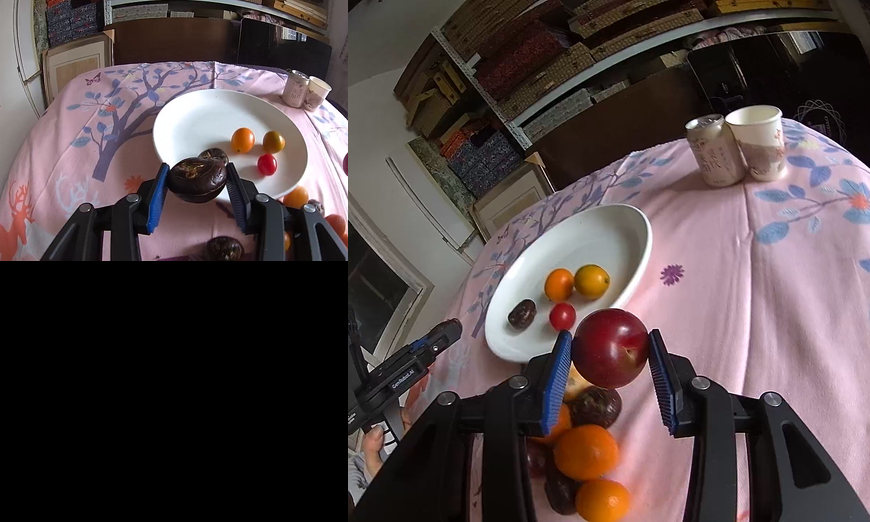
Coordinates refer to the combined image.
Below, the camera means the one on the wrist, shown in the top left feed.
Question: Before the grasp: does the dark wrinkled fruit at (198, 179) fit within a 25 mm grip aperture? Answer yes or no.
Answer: No.

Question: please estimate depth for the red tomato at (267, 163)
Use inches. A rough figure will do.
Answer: Roughly 8 in.

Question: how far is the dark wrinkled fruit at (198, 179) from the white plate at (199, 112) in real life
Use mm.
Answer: Roughly 223 mm.

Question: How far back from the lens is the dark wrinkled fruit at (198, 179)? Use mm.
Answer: Roughly 98 mm.

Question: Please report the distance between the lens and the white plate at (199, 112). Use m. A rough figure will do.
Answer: Roughly 0.31 m.

